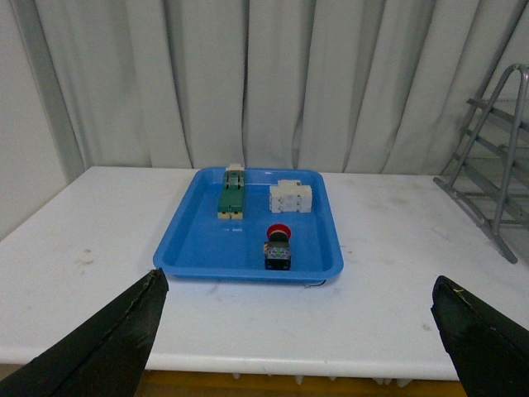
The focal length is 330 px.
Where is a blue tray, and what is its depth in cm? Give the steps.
Pixel: (202, 246)
Endpoints: (171, 221), (334, 227)
Size in pixels = √((334 − 171)² + (227 − 221)²) = 163 px
Actual size ≈ 26.1 cm
Depth = focal length × actual size / size in pixels = 330 × 26.1 / 163 = 52.8 cm
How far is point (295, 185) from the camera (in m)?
0.626
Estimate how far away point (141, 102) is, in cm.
66.7
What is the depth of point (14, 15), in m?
0.551
